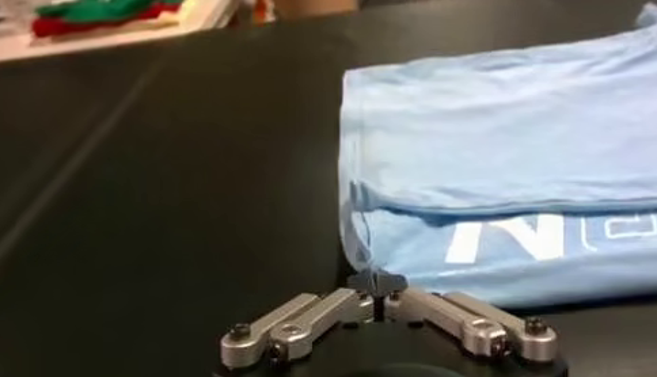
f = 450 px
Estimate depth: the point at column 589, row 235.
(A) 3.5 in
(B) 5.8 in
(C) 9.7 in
(C)
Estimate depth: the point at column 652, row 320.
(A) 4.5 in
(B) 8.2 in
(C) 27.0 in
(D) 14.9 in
(B)
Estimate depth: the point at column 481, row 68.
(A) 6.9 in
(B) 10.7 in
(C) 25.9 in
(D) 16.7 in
(D)
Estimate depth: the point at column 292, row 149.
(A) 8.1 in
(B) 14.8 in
(B)
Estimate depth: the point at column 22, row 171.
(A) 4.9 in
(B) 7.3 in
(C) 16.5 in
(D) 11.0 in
(C)
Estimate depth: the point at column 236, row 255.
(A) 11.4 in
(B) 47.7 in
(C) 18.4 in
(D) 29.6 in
(A)
